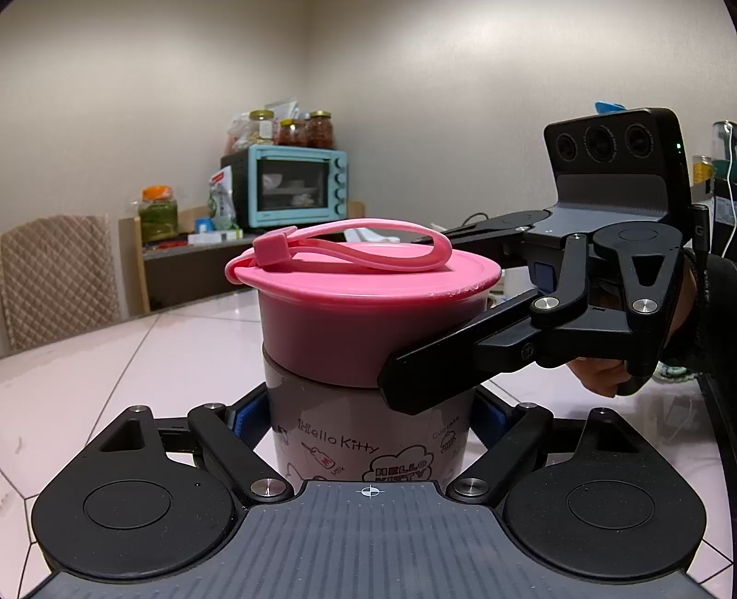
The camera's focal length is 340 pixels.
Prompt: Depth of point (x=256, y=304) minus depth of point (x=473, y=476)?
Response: 46.7 cm

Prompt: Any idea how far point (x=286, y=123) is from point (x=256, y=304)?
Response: 90.7 cm

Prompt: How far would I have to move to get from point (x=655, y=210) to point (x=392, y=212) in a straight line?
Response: 118.7 cm

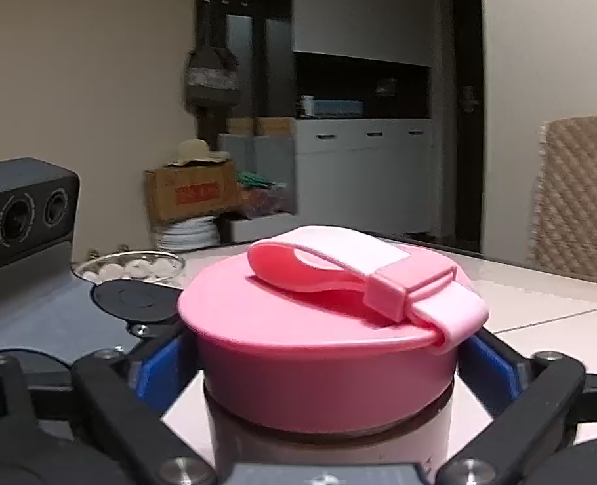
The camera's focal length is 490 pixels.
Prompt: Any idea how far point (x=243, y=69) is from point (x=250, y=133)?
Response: 36.4 cm

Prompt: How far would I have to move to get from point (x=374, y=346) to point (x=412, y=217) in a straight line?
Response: 308.7 cm

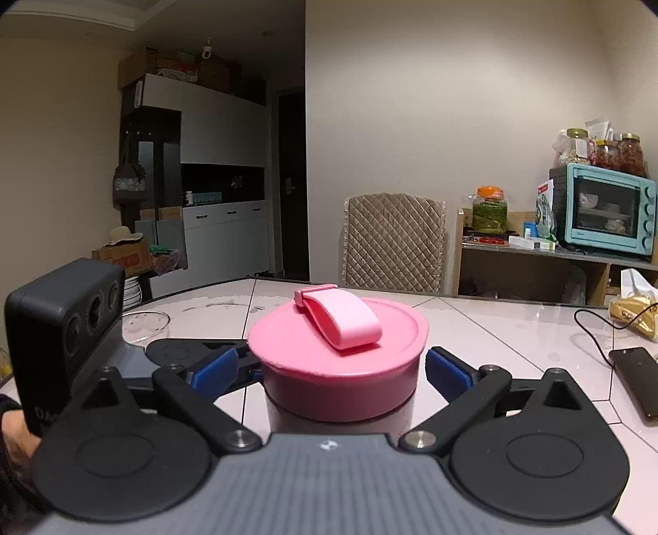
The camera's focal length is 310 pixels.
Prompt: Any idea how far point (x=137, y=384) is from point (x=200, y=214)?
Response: 251.4 cm

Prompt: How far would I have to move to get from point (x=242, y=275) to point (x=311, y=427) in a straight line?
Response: 286.6 cm

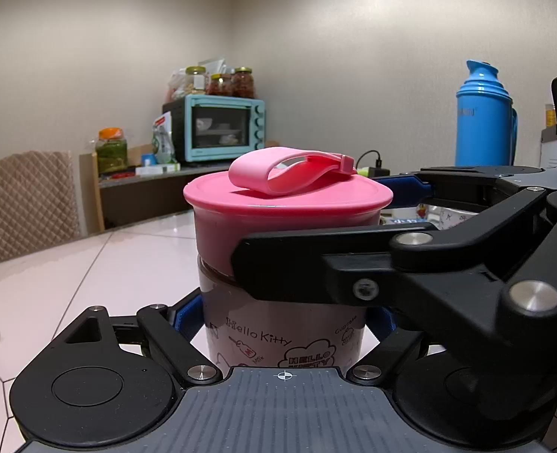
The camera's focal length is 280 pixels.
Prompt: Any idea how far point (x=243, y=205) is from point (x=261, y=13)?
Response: 160.8 cm

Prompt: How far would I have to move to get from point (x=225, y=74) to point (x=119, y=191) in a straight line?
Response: 71.9 cm

